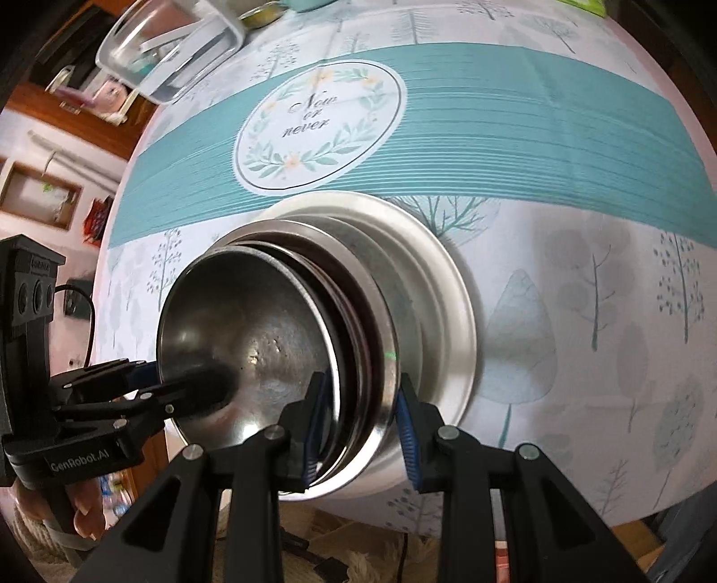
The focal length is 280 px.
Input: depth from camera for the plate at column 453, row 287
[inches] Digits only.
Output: 6.0
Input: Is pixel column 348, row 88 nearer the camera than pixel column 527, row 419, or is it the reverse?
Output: pixel column 527, row 419
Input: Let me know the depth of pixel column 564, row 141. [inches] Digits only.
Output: 5.8
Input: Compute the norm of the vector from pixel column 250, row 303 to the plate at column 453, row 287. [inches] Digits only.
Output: 4.6
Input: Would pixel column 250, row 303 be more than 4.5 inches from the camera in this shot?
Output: yep
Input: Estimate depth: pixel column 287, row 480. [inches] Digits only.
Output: 2.4
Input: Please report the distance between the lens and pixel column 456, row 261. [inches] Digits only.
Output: 6.7
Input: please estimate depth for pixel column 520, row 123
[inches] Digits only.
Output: 6.3
